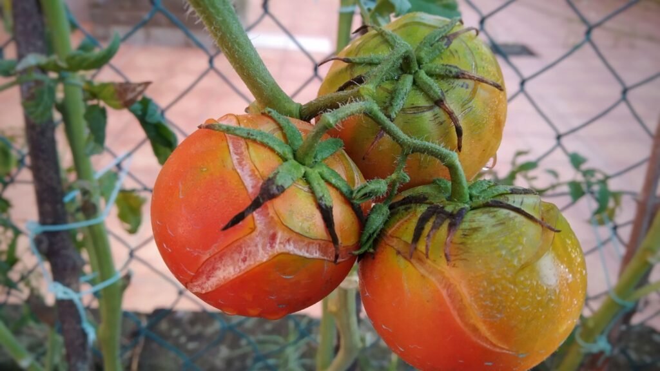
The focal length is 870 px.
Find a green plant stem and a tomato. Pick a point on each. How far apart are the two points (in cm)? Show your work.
Green plant stem: pixel (394, 135), depth ≈ 26.5 cm
Tomato: pixel (474, 286), depth ≈ 25.9 cm
Difference across the image ≈ 5.1 cm
Depth difference = 26.5 - 25.9 = 0.6 cm
Total distance = √(difference across the image² + depth difference²) = √(5.1² + 0.6²) = 5.1 cm
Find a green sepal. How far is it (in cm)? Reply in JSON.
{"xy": [254, 137], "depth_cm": 26.0}
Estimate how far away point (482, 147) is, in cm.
29.8
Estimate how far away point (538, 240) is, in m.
0.266
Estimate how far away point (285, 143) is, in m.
0.265
